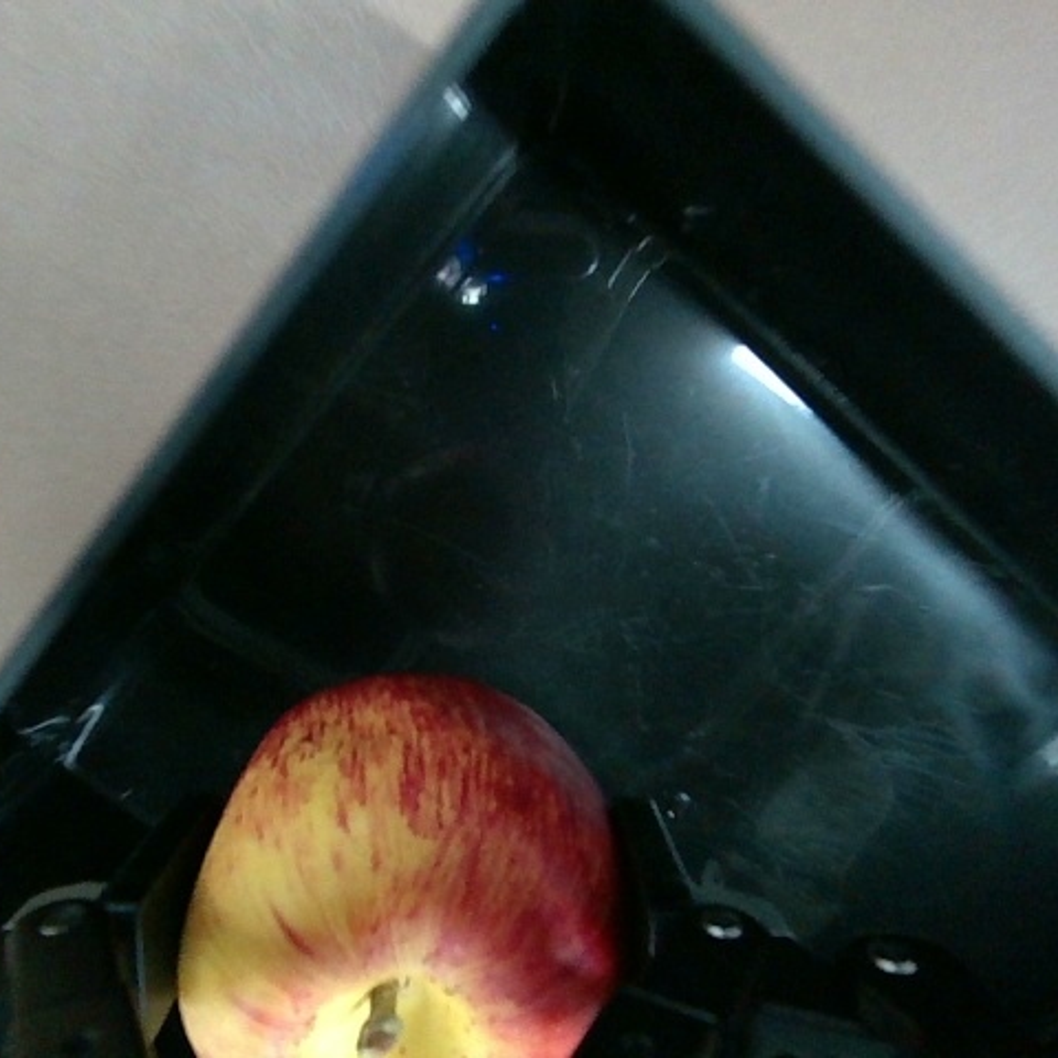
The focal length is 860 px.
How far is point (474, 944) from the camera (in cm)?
11.5
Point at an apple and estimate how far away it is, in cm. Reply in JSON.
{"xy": [402, 871], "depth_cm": 11.5}
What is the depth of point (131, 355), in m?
0.21
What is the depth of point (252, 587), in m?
0.23
